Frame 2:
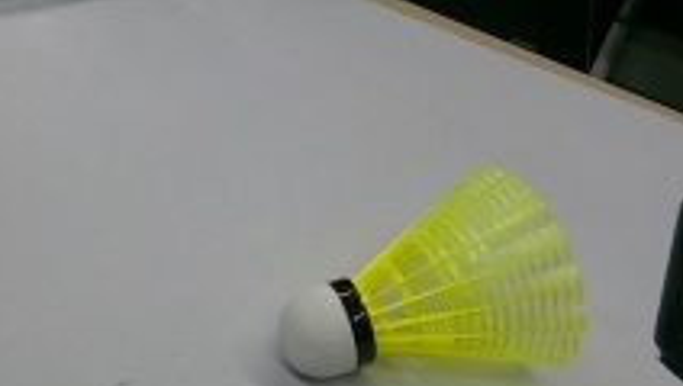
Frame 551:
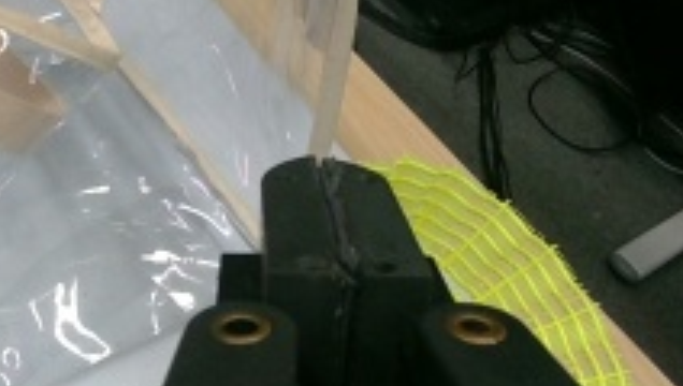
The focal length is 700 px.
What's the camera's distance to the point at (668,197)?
1600 mm
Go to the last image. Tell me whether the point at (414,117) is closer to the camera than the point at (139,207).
no
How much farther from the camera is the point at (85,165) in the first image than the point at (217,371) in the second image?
204 mm
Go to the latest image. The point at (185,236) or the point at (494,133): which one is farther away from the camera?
the point at (494,133)
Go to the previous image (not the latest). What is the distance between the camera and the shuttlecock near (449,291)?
201 mm
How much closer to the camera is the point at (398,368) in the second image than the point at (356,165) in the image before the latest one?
236 mm
